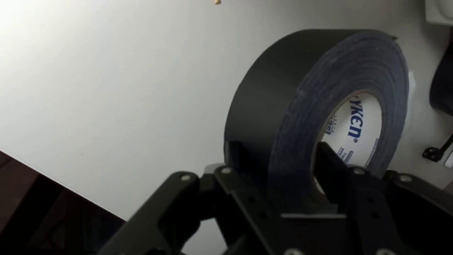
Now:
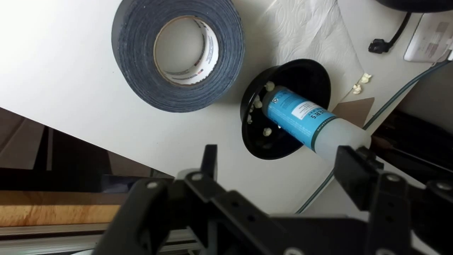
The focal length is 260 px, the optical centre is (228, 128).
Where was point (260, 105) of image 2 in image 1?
hidden
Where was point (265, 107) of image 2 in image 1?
hidden
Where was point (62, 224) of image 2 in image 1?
out of view
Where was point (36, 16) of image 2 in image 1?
[167, 108]
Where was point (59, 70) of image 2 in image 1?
[165, 163]
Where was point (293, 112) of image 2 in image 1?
hidden
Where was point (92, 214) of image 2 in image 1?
out of view
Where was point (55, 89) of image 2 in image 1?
[152, 182]
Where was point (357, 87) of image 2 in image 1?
hidden
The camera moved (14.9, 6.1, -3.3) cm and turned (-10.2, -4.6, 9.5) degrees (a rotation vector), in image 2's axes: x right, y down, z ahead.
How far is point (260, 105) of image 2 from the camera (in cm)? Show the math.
Same point in image 1: hidden, so can't triangulate
Depth ~ 44.5 cm
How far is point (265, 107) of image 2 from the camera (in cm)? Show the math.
Same point in image 1: hidden, so can't triangulate
Depth ~ 44.7 cm
